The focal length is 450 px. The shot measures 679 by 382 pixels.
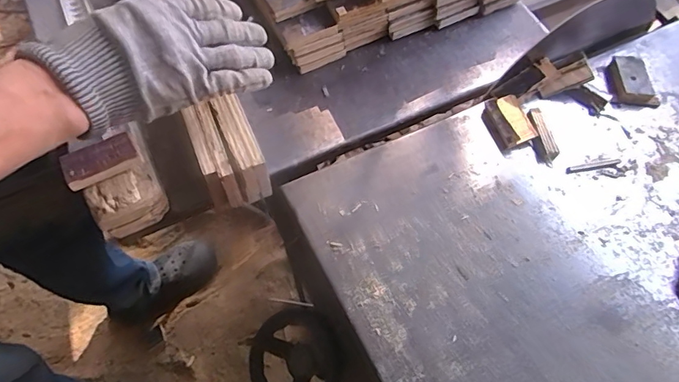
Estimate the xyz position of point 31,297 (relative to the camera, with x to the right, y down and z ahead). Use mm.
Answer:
(-774, 270, 1172)

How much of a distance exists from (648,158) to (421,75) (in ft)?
0.90

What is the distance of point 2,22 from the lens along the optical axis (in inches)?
62.19

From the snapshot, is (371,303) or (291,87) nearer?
(371,303)

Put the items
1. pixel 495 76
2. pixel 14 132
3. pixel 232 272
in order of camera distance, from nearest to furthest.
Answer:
pixel 14 132, pixel 495 76, pixel 232 272

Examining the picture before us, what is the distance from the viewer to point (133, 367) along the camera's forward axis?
1.07 meters

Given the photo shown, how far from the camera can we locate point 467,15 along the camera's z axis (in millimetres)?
585

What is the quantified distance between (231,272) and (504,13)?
82.6 cm

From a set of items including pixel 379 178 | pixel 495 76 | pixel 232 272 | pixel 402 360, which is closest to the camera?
pixel 402 360

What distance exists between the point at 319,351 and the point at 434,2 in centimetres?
43.8

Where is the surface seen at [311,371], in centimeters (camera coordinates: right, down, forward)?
(-3.3, 21.0, 52.7)

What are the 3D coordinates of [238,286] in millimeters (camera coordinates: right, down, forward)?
(-233, 224, 1065)

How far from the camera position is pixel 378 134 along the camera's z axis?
0.51m

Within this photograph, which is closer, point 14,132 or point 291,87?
point 14,132

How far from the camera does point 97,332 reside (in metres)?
1.14

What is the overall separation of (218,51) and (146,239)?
98.2cm

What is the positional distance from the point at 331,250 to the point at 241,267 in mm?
708

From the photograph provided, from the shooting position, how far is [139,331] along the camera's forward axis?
3.658 ft

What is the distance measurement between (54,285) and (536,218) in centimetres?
83.0

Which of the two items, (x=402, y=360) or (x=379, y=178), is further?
(x=379, y=178)

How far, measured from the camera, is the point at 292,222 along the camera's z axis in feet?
1.88

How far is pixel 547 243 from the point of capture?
0.45m

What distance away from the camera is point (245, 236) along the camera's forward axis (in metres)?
1.21
